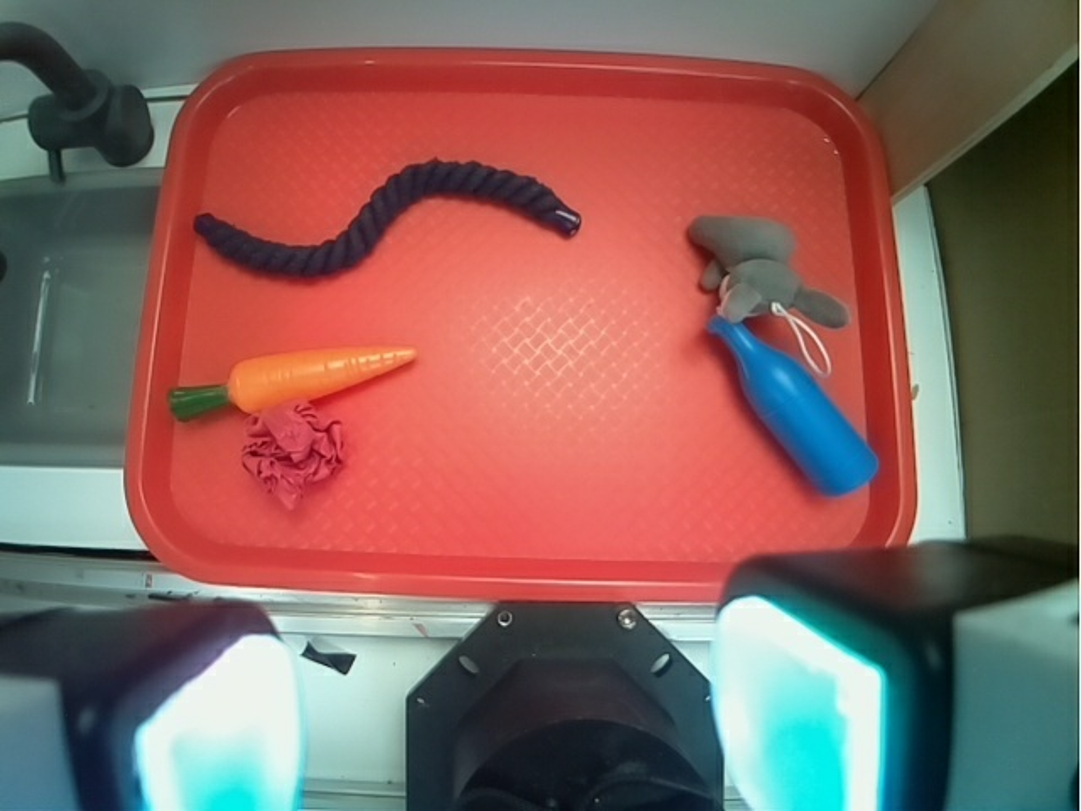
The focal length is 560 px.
depth at the toy carrot: 27.2 cm
the small grey soft toy observed depth: 27.9 cm
camera range to the crumpled red cloth: 26.1 cm
the light blue bottle measured width: 3.2 cm
the light blue bottle tip-to-tip length: 11.3 cm
